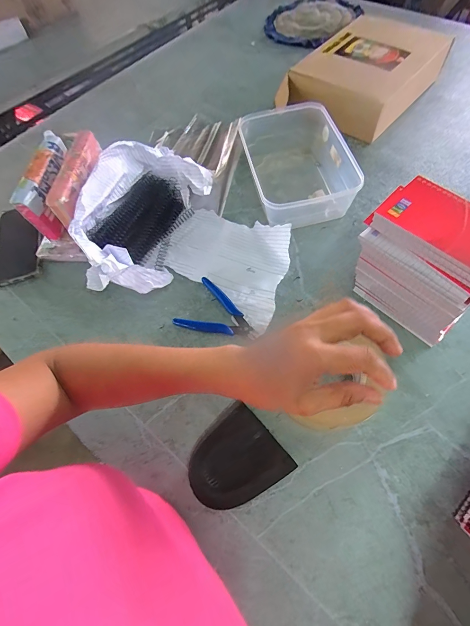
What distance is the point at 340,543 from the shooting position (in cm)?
31.7

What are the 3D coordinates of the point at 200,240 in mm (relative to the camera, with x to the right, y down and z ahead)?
(-59, -125, 550)

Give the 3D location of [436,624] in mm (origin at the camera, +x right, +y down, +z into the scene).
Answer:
(195, 301, 280)

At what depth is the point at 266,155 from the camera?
62.5 cm

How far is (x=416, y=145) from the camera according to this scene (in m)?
0.600

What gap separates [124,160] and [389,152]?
1.595 ft

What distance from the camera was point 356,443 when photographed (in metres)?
0.362

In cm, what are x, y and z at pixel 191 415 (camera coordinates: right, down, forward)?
(-5.6, 13.4, 40.1)

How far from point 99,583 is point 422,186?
0.461 meters

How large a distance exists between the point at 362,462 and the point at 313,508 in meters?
0.078

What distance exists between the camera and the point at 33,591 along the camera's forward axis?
157 mm

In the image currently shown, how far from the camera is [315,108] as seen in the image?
0.591 m

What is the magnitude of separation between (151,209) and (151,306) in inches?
6.84

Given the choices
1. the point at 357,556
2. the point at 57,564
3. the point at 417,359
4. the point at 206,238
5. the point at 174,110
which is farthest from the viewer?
the point at 174,110

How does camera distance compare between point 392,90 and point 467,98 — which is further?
point 467,98

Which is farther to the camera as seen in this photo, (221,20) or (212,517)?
(221,20)

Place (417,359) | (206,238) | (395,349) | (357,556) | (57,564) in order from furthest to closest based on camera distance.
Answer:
1. (206,238)
2. (417,359)
3. (357,556)
4. (395,349)
5. (57,564)

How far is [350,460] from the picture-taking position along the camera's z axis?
35.5 cm

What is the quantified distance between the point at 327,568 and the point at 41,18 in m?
2.158

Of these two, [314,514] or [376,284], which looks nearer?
[314,514]

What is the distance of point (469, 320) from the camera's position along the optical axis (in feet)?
1.385

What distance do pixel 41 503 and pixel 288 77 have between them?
2.568ft

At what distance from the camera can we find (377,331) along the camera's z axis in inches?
8.56
